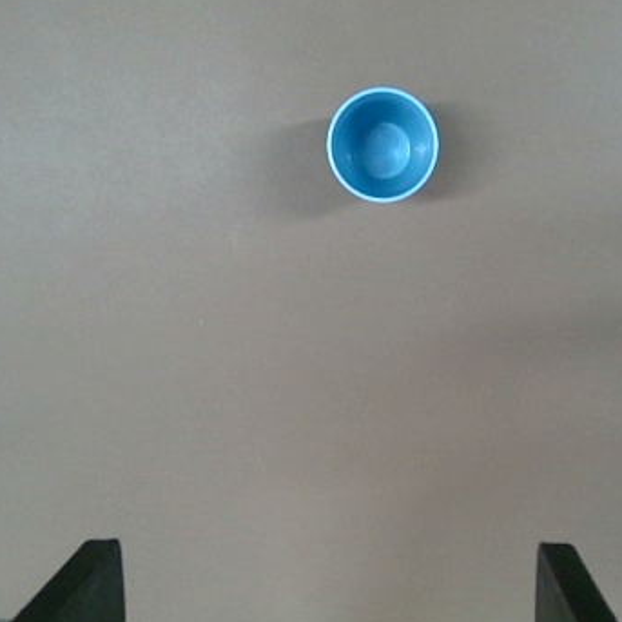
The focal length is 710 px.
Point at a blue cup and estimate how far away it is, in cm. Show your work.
Pixel: (381, 135)
Endpoints: (382, 87), (382, 202)
Span in pixels = 202 - 87 = 115 px
Physical span ≈ 8.5 cm
Depth = focal length * physical span / span in pixels = 710 * 8.5 / 115 = 52.5 cm
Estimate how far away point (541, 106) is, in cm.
59.1
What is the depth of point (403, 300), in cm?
62.1
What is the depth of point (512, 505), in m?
0.661
